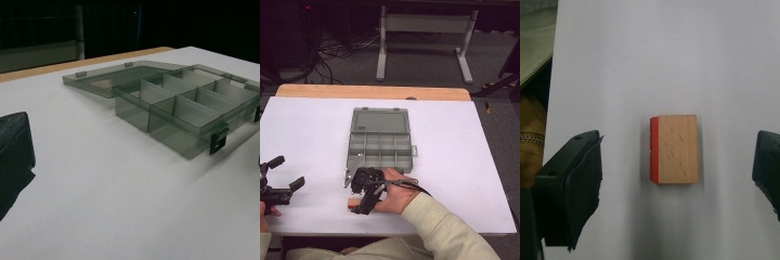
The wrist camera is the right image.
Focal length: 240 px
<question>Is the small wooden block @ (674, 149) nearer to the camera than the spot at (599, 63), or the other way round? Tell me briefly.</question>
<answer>Should be the small wooden block @ (674, 149).</answer>
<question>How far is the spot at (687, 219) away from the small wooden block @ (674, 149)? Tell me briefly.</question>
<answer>My estimate is 4.1 centimeters.</answer>
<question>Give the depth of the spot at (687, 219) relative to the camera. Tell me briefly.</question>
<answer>It's 12.8 centimeters away.</answer>
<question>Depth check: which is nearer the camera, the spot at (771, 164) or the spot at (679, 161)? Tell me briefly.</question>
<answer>That would be the spot at (771, 164).</answer>
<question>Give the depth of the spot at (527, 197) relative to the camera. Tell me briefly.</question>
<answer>It's about 6.2 centimeters away.</answer>
